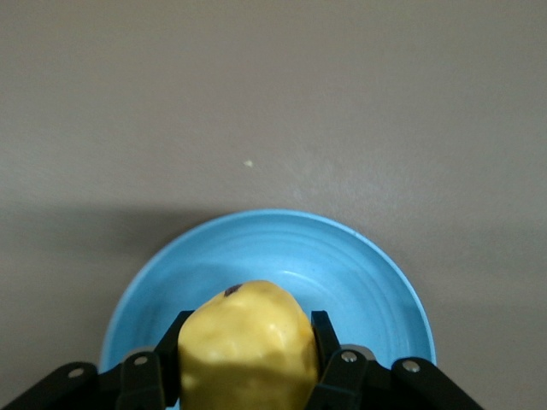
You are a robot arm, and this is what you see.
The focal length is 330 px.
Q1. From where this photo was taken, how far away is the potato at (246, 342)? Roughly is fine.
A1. Roughly 13 cm.

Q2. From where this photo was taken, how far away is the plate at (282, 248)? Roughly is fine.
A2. Roughly 20 cm.

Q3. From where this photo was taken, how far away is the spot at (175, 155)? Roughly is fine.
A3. Roughly 21 cm.

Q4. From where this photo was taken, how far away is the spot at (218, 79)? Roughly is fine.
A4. Roughly 22 cm.

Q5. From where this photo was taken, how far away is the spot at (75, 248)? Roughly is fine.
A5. Roughly 21 cm.

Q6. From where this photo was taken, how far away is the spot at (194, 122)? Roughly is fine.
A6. Roughly 21 cm.

